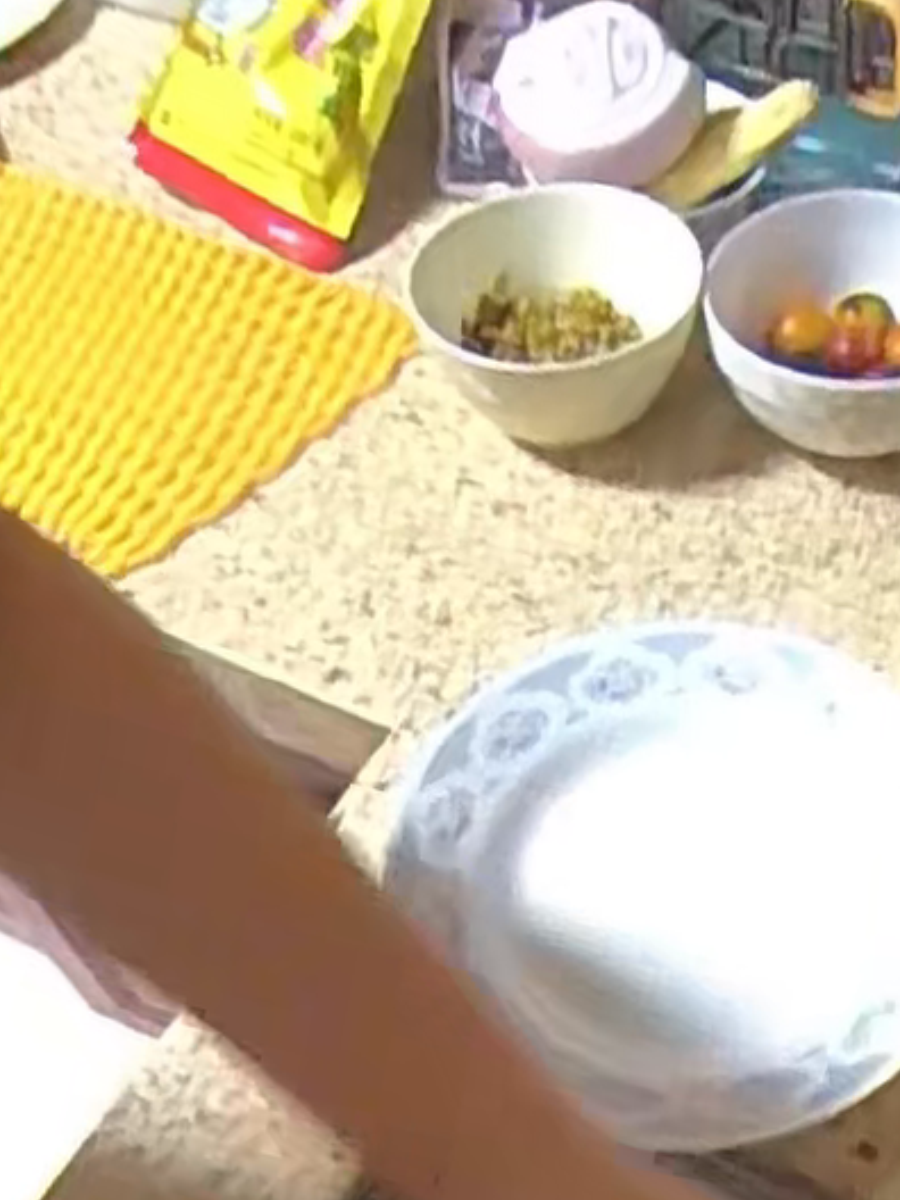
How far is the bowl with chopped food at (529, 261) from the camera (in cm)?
69.2
